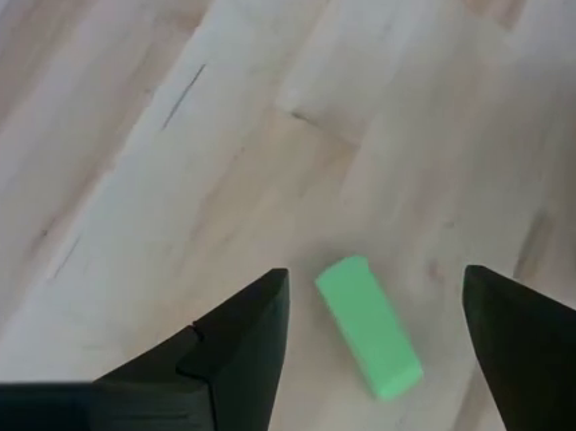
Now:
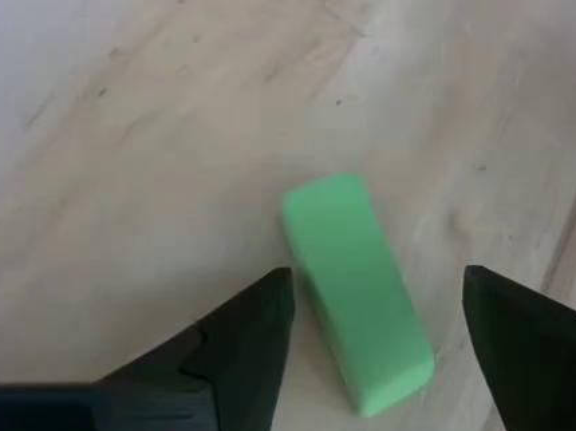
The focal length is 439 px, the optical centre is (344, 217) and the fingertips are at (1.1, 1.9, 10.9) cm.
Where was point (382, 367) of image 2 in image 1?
[387, 369]
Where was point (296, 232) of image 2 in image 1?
[328, 300]
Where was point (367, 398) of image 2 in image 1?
[382, 389]
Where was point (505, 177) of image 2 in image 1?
[470, 228]
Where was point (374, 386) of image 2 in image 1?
[384, 380]
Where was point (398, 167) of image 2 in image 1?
[392, 240]
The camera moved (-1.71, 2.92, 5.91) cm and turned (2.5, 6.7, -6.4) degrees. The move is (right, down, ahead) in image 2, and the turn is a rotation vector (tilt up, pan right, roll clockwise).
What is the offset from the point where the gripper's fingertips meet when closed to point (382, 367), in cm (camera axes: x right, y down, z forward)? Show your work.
Same point in image 1: (387, 369)
Lens distortion: small
Without the rotation = (387, 369) rotated by (-2.5, -6.7, 6.4) degrees = (317, 391)
Shift in x = 317 - 382 = -65 px
Pixels from centre = 317 - 344 = -27 px
Depth = (focal length × move right - pixels from centre × move ahead) / shift = (439 × (-1.71) - (-27) × 5.91) / (-65) = (-750.69 - (-159.57)) / (-65) = -591.12 / (-65) = 9.1 cm
Right of the camera = (x - centre x) × depth / focal length = (382 - 344) × 9.1 / 439 = 0.8 cm
Down from the camera = (y - centre y) × depth / focal length = (367 - 217) × 9.1 / 439 = 3.1 cm
Offset = (right, down, depth) - fingertips = (0.8, 3.1, 9.1) - (1.1, 1.9, 10.9) = (-0.3, 1.2, -1.8) cm
If I closed now, would that point be between the fingertips? yes
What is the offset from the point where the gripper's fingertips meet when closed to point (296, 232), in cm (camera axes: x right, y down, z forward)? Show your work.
Same point in image 1: (328, 300)
Lens distortion: small
Without the rotation = (328, 300) rotated by (-2.5, -6.7, 6.4) degrees = (265, 316)
Shift in y = 316 - 232 = 84 px
Pixels from centre = 316 - 217 = 99 px
Depth = (focal length × move down - pixels from centre × move ahead) / shift = (439 × 2.92 - 99 × 5.91) / 84 = (1281.88 - 585.09) / 84 = 696.79 / 84 = 8.3 cm
Right of the camera = (x - centre x) × depth / focal length = (296 - 344) × 8.3 / 439 = -0.9 cm
Down from the camera = (y - centre y) × depth / focal length = (232 - 217) × 8.3 / 439 = 0.3 cm
Offset = (right, down, depth) - fingertips = (-0.9, 0.3, 8.3) - (1.1, 1.9, 10.9) = (-2.0, -1.6, -2.6) cm
If I closed now, would that point be between the fingertips? no
